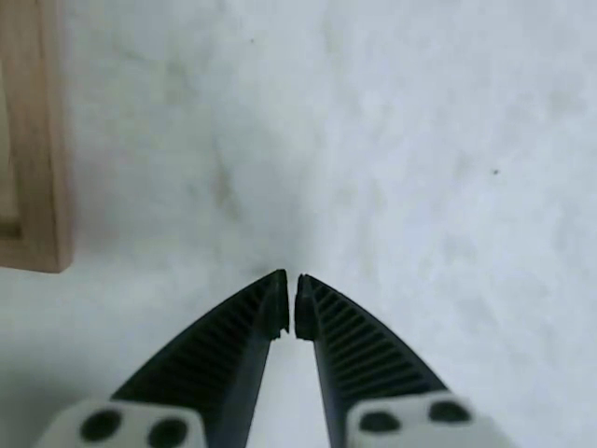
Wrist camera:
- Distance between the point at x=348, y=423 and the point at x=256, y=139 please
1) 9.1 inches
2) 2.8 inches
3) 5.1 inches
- 2
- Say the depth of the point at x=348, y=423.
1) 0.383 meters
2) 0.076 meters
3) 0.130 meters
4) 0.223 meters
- 2
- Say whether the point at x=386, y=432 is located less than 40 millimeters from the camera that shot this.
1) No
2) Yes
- 1
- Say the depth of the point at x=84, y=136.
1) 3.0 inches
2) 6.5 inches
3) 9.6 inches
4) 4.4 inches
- 4
